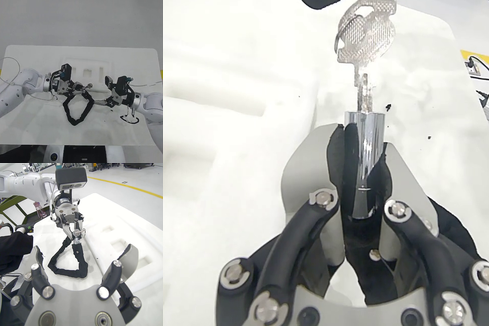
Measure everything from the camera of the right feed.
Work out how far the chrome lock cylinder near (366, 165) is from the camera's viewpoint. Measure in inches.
4.2 inches.
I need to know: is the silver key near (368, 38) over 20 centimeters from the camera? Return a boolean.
False
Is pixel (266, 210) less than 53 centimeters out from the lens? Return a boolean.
True
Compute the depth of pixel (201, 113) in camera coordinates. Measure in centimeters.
24.8 centimeters.
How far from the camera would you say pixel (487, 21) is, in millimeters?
1800 millimeters.
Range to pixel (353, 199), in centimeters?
11.0 centimeters.
